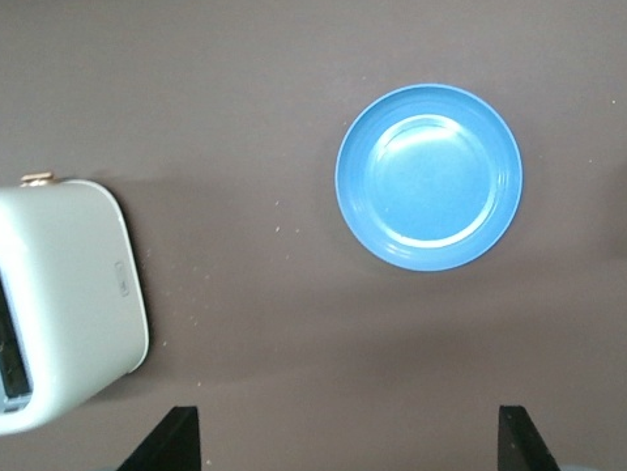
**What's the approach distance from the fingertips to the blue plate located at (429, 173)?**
39.9 cm.

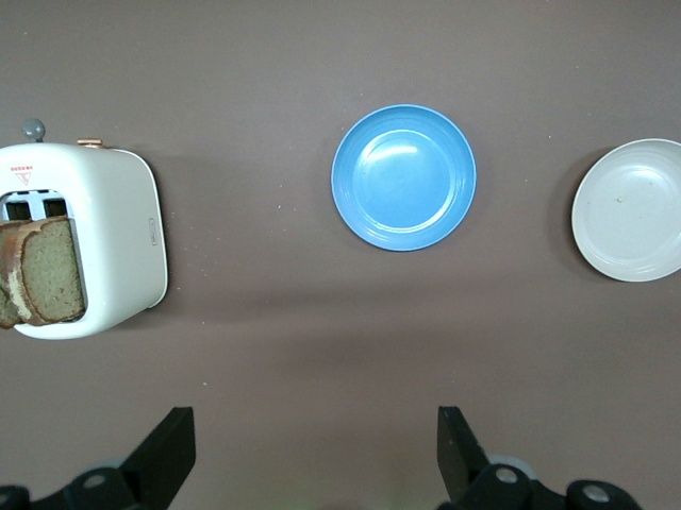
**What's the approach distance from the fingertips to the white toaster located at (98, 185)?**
30.8 cm.

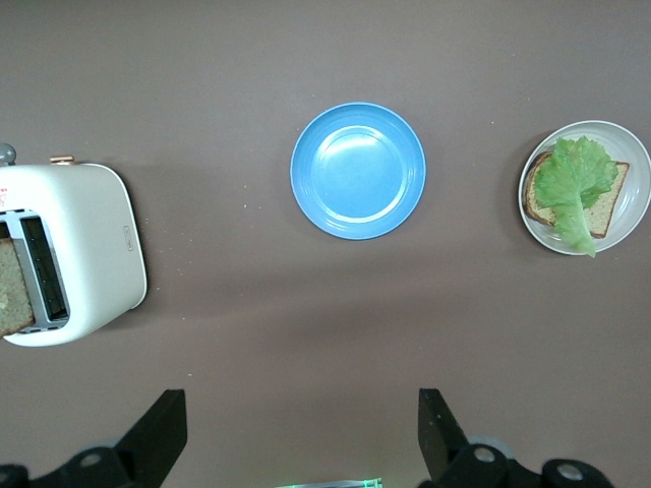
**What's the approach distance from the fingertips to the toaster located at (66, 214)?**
30.6 cm.

